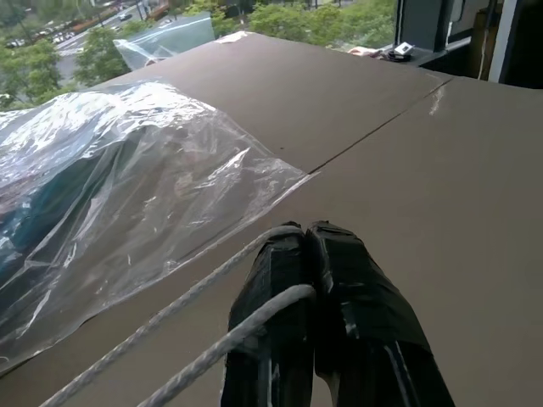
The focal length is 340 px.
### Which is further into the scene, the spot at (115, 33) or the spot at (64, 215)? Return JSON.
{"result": "spot at (115, 33)"}

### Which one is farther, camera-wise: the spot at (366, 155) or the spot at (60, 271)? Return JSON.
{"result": "spot at (366, 155)"}

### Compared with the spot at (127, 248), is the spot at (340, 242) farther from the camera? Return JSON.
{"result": false}

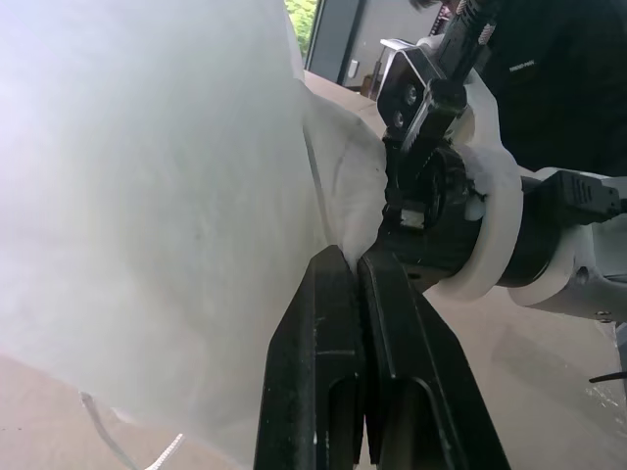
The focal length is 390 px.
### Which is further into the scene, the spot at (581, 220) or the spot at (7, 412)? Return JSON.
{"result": "spot at (7, 412)"}

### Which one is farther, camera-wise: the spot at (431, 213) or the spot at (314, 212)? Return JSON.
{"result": "spot at (431, 213)"}

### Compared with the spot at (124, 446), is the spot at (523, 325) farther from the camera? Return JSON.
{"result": true}

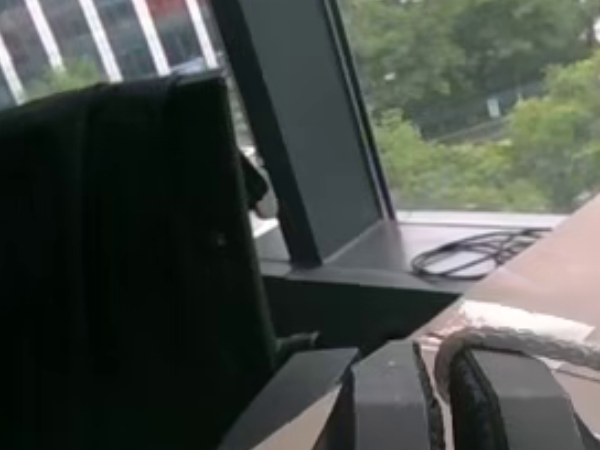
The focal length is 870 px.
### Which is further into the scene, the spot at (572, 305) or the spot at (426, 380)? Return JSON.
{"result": "spot at (572, 305)"}

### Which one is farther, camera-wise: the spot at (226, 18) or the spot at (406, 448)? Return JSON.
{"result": "spot at (226, 18)"}

